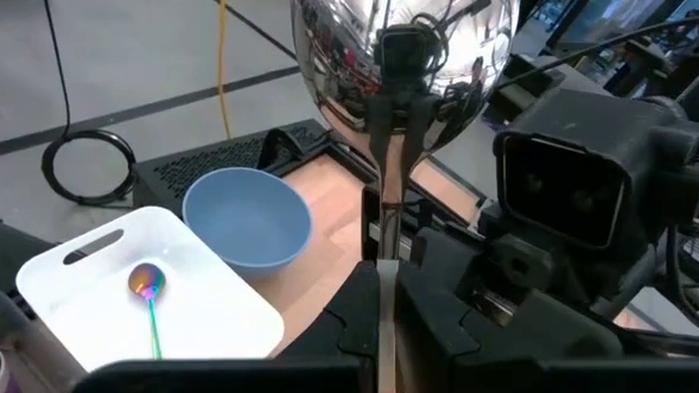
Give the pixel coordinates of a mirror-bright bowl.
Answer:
[401, 61]

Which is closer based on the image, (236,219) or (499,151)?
(499,151)

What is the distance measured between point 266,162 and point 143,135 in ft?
4.297

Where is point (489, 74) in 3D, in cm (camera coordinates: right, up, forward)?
(3.6, 3.1, 9.9)

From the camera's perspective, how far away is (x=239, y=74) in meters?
2.334

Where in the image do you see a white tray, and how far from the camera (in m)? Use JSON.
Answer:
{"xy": [75, 285], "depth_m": 0.360}

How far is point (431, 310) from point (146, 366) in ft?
0.174

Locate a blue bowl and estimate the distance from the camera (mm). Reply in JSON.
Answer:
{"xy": [247, 221], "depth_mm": 499}

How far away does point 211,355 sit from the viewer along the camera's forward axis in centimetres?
38.0

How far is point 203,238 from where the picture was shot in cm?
45.9

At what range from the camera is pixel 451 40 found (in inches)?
3.64

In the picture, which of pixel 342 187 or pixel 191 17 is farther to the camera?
pixel 191 17

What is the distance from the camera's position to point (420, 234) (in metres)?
0.170

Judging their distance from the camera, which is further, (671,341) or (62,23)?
(62,23)

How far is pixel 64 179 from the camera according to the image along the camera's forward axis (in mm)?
1394

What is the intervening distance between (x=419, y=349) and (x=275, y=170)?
552 millimetres

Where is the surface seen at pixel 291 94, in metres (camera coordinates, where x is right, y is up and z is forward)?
(-0.362, 0.632, 2.400)

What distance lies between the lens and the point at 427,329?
68 mm

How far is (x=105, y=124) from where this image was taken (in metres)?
1.666

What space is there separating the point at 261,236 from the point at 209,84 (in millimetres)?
1902
